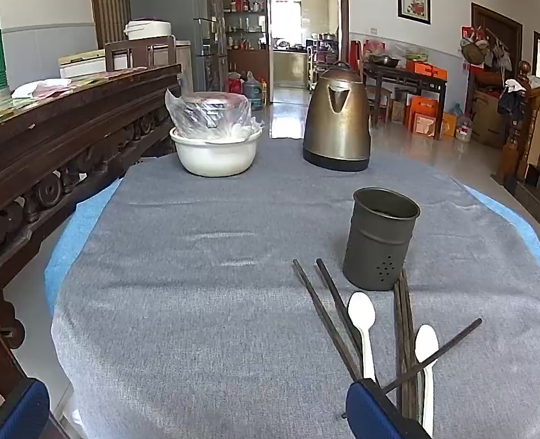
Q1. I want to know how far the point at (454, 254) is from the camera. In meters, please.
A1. 0.485

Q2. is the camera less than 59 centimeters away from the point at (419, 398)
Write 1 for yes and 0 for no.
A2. 1

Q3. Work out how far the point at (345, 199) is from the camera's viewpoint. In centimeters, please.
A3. 60.9

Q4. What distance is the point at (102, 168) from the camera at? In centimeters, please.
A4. 64.3

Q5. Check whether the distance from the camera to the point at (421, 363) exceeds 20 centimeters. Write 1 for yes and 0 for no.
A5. 1

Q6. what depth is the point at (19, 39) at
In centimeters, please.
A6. 134.1

